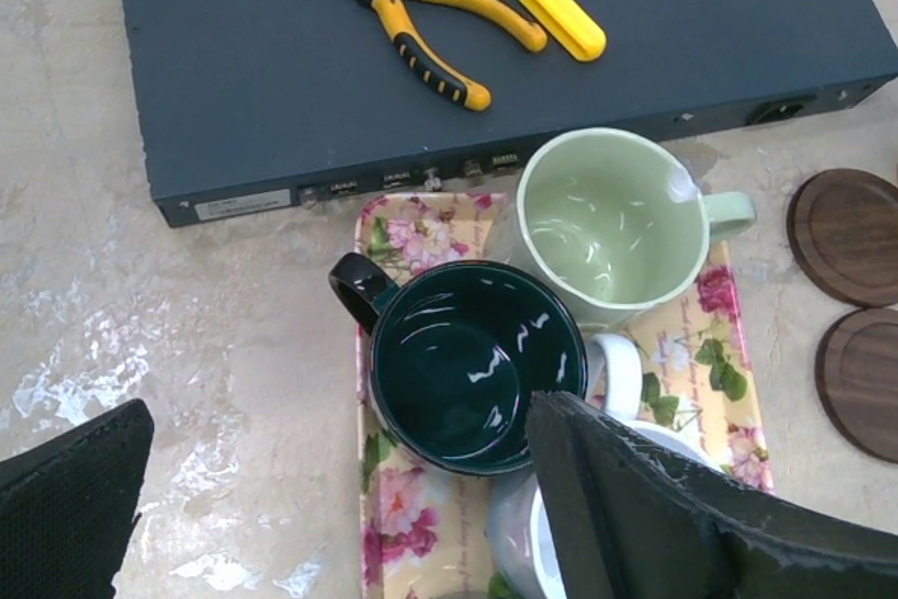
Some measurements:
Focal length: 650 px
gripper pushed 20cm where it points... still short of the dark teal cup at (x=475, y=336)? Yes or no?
no
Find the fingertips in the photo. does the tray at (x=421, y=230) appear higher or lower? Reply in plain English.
In the photo, the tray at (x=421, y=230) appears higher than the fingertips.
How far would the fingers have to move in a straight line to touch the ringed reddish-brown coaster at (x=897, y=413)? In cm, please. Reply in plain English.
Distance is 36.8cm.
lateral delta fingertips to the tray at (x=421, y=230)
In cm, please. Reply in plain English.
Maybe 2.8cm right.
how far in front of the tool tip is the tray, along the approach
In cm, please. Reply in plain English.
Something like 19.5cm.
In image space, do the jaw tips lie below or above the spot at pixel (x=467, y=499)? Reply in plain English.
In the photo, the jaw tips are above the spot at pixel (x=467, y=499).
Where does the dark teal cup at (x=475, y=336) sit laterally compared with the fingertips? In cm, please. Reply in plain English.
From here, 5.4cm right.
